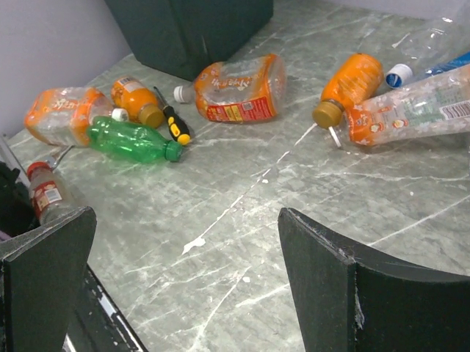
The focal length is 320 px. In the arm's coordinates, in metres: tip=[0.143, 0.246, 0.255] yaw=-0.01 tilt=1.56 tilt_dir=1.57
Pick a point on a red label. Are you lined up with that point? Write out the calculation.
Red label: pixel (45, 194)
Going straight down, the gripper lands at: (258, 335)
Offset right in the picture ≈ -0.286 m
Offset up in the picture ≈ 0.194 m
Picture right, in the arm's axes = (cos(yaw), sin(yaw)) = (cos(-0.01), sin(-0.01)) = (1.000, -0.010)
Picture up, in the arm's axes = (-sin(yaw), cos(yaw)) = (0.010, 1.000)
Move = offset right * picture right + offset up * picture up = -0.286 * (1.000, -0.010) + 0.194 * (0.010, 1.000) = (-0.284, 0.197) m
New position = tip + move = (0.143, 0.246) + (-0.284, 0.197) = (-0.141, 0.443) m
Distance to move = sqrt((-0.284)^2 + 0.197^2) = 0.346 m
Lined up (within 0.02 m)? 0.346 >= 0.02, so no
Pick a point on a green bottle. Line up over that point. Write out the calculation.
Green bottle: pixel (129, 139)
Going straight down, the gripper lands at: (258, 335)
Offset right in the picture ≈ -0.166 m
Offset up in the picture ≈ 0.284 m
Picture right, in the arm's axes = (cos(yaw), sin(yaw)) = (cos(-0.01), sin(-0.01)) = (1.000, -0.010)
Picture up, in the arm's axes = (-sin(yaw), cos(yaw)) = (0.010, 1.000)
Move = offset right * picture right + offset up * picture up = -0.166 * (1.000, -0.010) + 0.284 * (0.010, 1.000) = (-0.163, 0.286) m
New position = tip + move = (0.143, 0.246) + (-0.163, 0.286) = (-0.020, 0.532) m
Distance to move = sqrt((-0.163)^2 + 0.286^2) = 0.329 m
Lined up already (within 0.02 m)? 0.329 >= 0.02, so no
